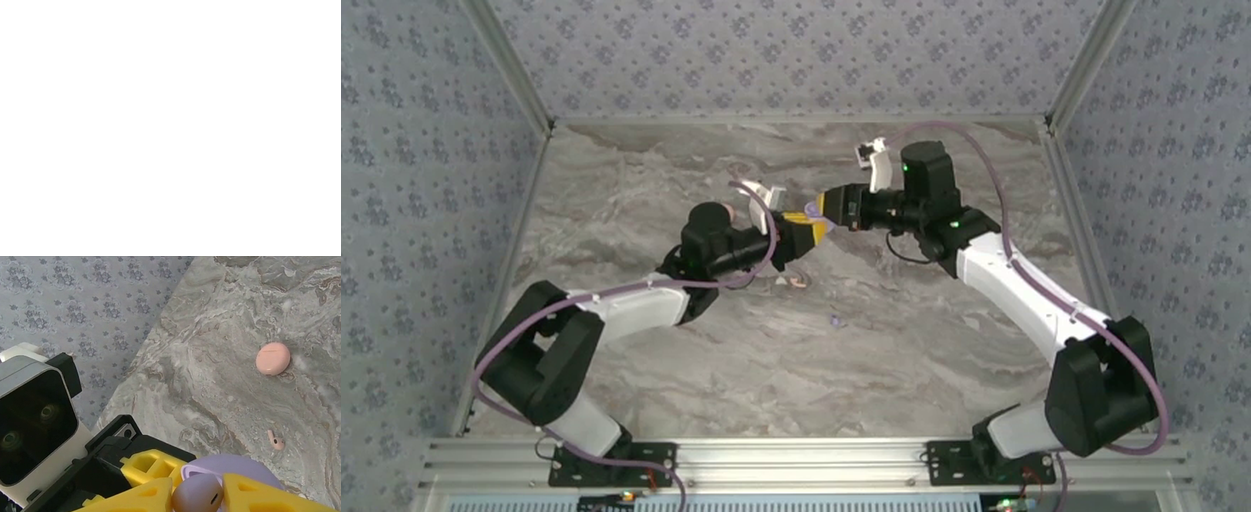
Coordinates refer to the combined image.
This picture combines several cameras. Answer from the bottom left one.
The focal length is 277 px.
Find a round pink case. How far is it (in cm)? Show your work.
Position in the image: (272, 358)
Opposite edges: (255, 358), (290, 358)
Size in pixels = 290 - 255 = 35 px
Actual size ~ 4.8 cm
Distance from the camera = focal length * actual size / size in pixels = 277 * 4.8 / 35 = 38.0 cm
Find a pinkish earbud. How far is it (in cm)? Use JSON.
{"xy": [276, 439], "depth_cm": 33.3}
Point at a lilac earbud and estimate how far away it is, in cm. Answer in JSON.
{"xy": [195, 499], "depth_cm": 8.2}
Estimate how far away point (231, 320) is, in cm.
51.2
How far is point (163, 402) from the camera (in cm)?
54.0
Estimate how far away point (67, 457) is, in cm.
15.4
